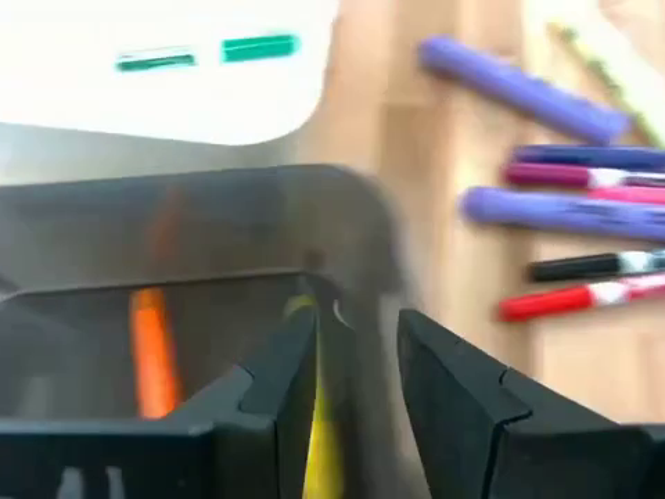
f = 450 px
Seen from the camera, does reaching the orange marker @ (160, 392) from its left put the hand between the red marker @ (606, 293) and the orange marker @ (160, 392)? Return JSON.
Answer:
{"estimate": "no"}
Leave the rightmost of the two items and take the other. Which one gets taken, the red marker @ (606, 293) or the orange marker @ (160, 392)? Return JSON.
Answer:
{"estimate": "the orange marker"}
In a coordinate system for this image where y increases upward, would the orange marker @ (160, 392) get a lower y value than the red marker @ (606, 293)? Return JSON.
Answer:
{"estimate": "yes"}
